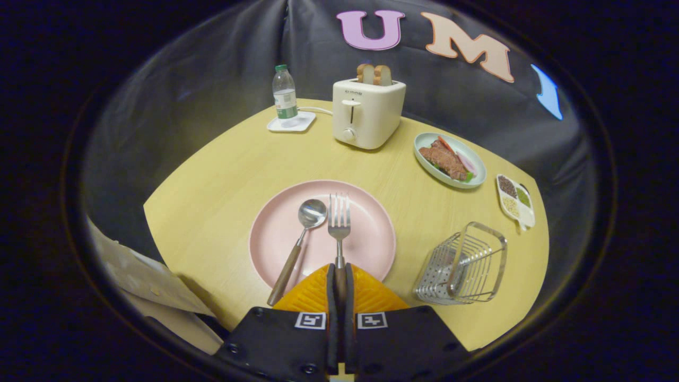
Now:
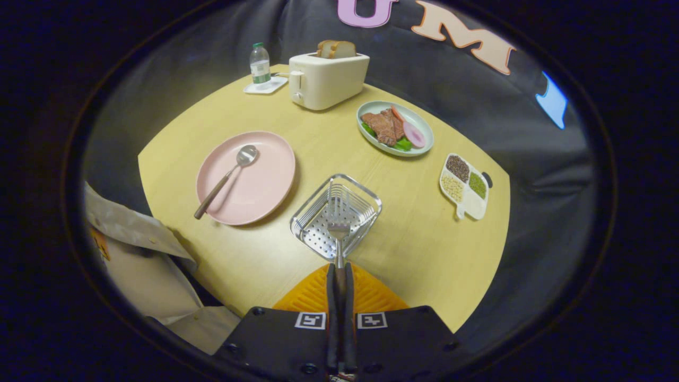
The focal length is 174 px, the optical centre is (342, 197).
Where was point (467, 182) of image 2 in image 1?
[517, 198]
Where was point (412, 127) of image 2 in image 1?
[462, 156]
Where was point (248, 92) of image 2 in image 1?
[274, 130]
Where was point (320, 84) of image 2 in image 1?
[377, 116]
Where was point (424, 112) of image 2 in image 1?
[457, 138]
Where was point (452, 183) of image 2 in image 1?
[509, 203]
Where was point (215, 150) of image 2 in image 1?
[266, 207]
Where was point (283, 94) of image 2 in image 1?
[318, 132]
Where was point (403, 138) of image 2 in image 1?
[466, 169]
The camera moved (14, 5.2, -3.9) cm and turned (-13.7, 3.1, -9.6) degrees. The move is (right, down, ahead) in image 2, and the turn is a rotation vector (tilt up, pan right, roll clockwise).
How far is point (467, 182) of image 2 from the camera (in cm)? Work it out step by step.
In image 1: (517, 198)
Lens distortion: too large to triangulate
Depth by eye: about 34.3 cm
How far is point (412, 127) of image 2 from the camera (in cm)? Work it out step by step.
In image 1: (462, 156)
Lens distortion: too large to triangulate
Depth by eye: about 38.8 cm
